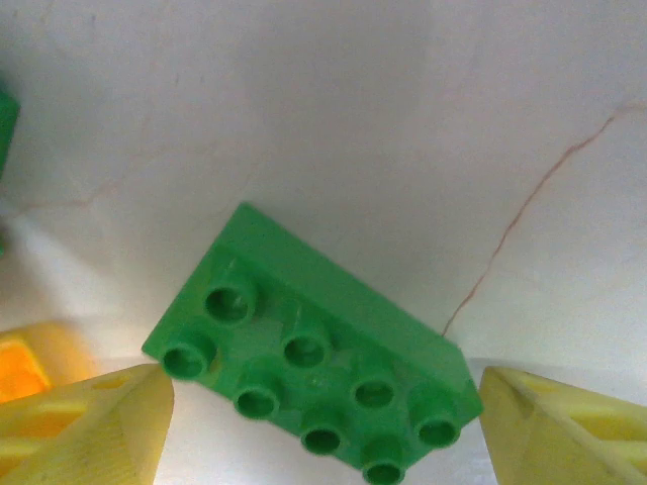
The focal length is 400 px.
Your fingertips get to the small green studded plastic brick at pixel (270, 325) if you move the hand 1.1 cm to the left, 2.5 cm up and 1.0 cm back.
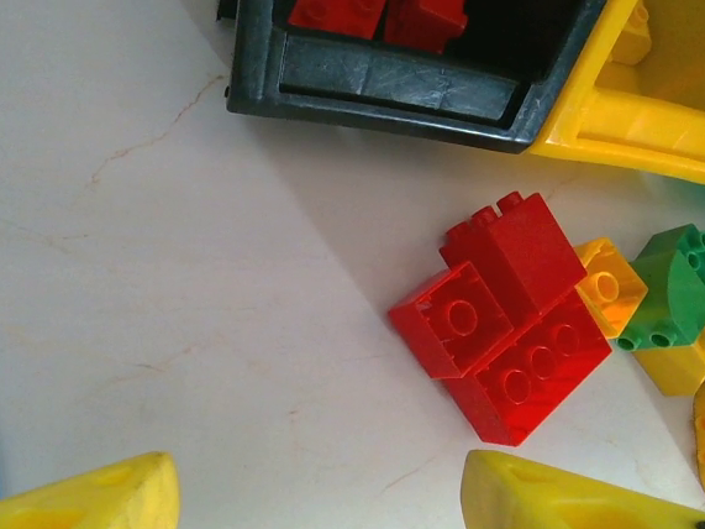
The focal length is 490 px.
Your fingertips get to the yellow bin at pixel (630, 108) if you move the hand 12.6 cm to the right, 5.6 cm up and 13.9 cm forward.
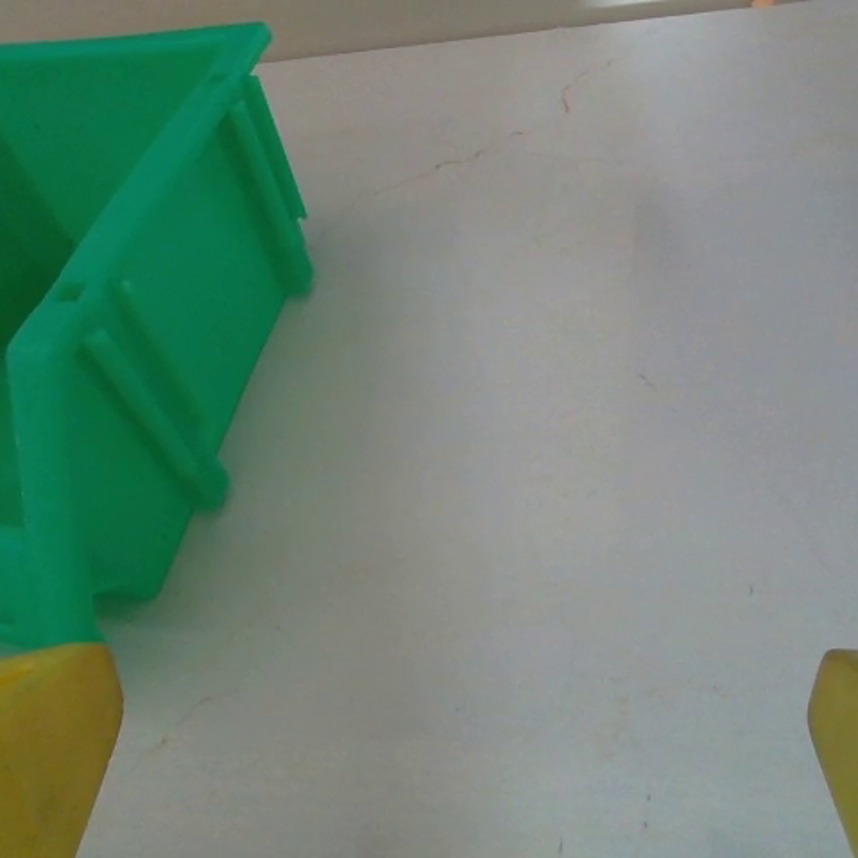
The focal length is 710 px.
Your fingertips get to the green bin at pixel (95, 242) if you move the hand 8.0 cm to the left, 4.1 cm up and 8.3 cm forward.
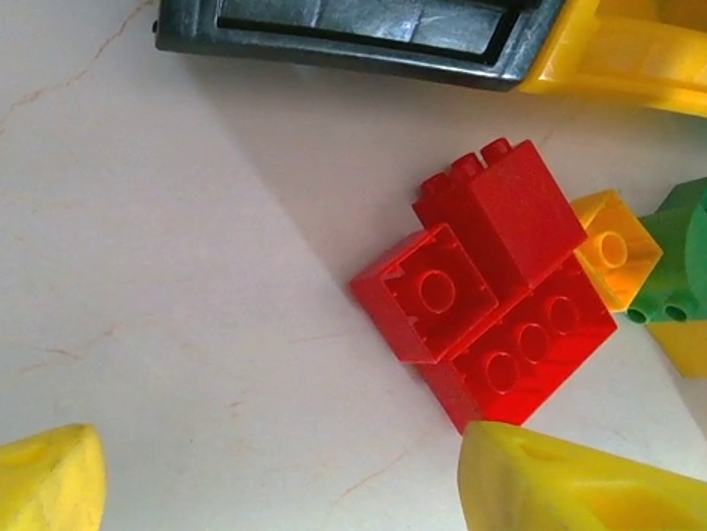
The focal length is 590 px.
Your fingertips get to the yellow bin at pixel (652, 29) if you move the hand 12.6 cm to the right, 4.9 cm up and 13.9 cm forward.
